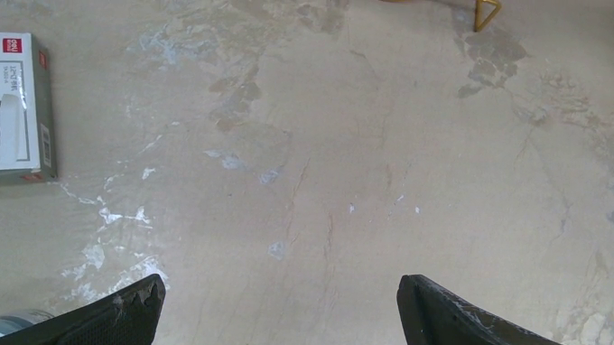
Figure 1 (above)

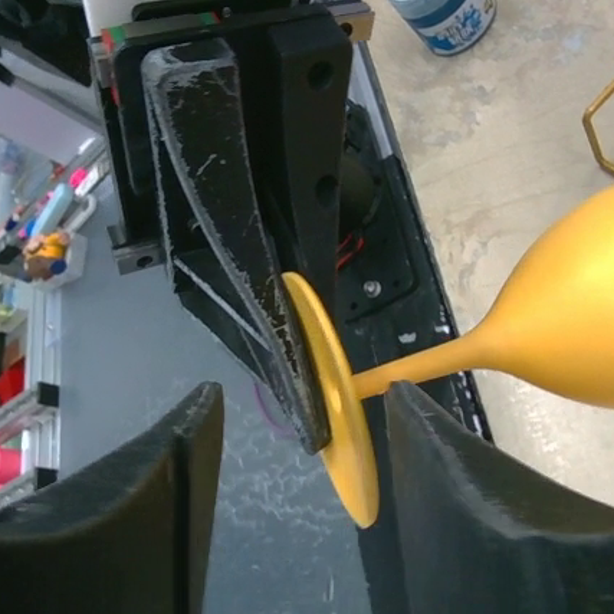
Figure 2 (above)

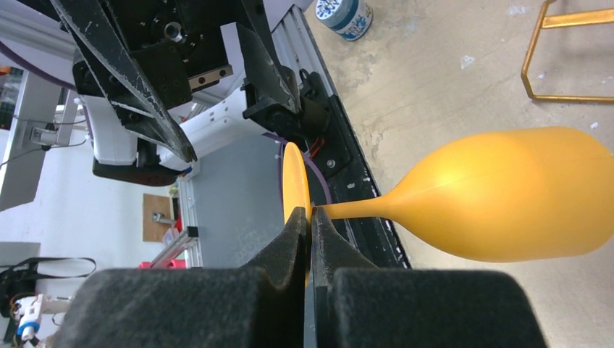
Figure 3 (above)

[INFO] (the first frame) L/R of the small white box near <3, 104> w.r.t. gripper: left
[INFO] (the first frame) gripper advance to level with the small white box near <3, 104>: 17.4 cm
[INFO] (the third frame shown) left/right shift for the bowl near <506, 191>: right: 9.6 cm
